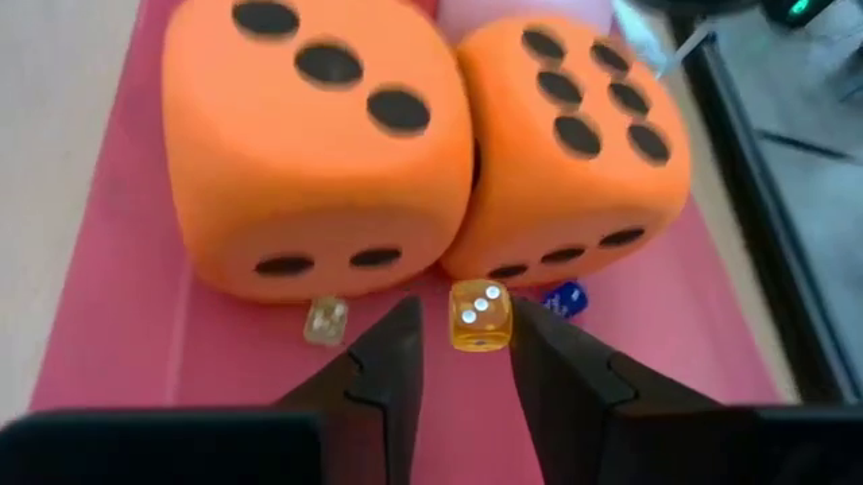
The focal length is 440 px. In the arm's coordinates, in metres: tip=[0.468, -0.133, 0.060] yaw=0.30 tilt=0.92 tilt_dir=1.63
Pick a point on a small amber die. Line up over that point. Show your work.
Small amber die: pixel (479, 317)
Where the gripper would land: (471, 316)
Offset right in the picture ≈ -0.002 m
Offset up in the picture ≈ -0.003 m
Picture right, in the arm's axes = (cos(yaw), sin(yaw)) = (cos(0.30), sin(0.30)) = (0.955, 0.296)
Picture up, in the arm's axes = (-sin(yaw), cos(yaw)) = (-0.296, 0.955)
Move = offset right * picture right + offset up * picture up = -0.002 * (0.955, 0.296) + (-0.003) * (-0.296, 0.955) = (-0.001, -0.003) m
Goal = tip + move = (0.468, -0.133) + (-0.001, -0.003) = (0.467, -0.136) m
Length of the move = sqrt((-0.001)^2 + (-0.003)^2) = 0.003 m
Lined up before moving (within 0.02 m)? 0.003 < 0.02, so yes
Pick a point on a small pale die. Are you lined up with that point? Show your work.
Small pale die: pixel (322, 321)
Where the gripper would land: (471, 316)
Offset right in the picture ≈ -0.032 m
Offset up in the picture ≈ 0.014 m
Picture right, in the arm's axes = (cos(yaw), sin(yaw)) = (cos(0.30), sin(0.30)) = (0.955, 0.296)
Picture up, in the arm's axes = (-sin(yaw), cos(yaw)) = (-0.296, 0.955)
Move = offset right * picture right + offset up * picture up = -0.032 * (0.955, 0.296) + 0.014 * (-0.296, 0.955) = (-0.035, 0.004) m
Goal = tip + move = (0.468, -0.133) + (-0.035, 0.004) = (0.433, -0.129) m
Length of the move = sqrt((-0.035)^2 + 0.004^2) = 0.035 m
Lined up (within 0.02 m)? 0.035 >= 0.02, so no
